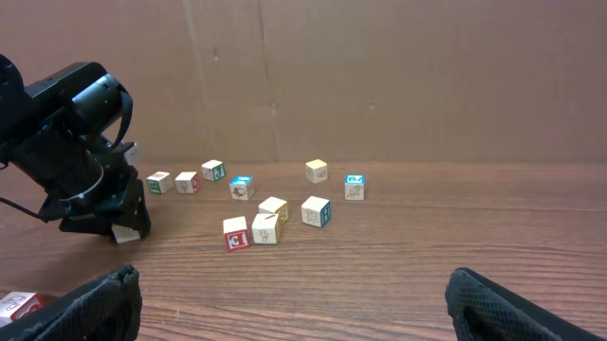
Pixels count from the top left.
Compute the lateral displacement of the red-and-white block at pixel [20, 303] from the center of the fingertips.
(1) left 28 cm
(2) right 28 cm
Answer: 1
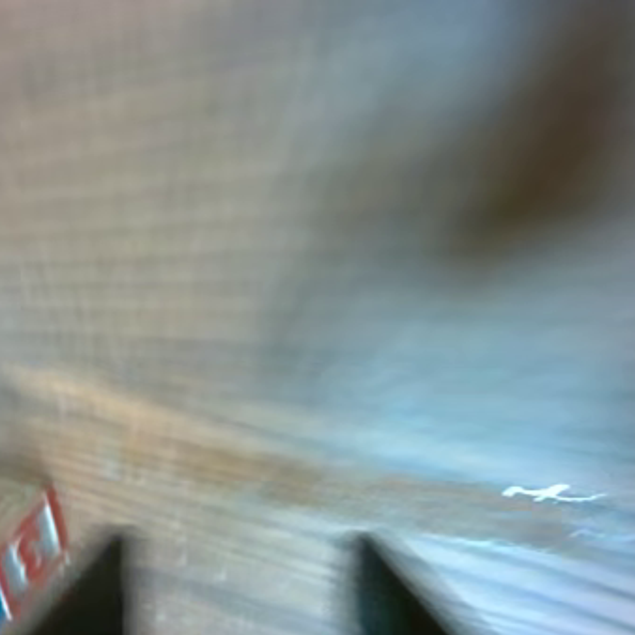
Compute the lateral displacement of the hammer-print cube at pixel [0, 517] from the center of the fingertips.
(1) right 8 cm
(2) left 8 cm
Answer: 2
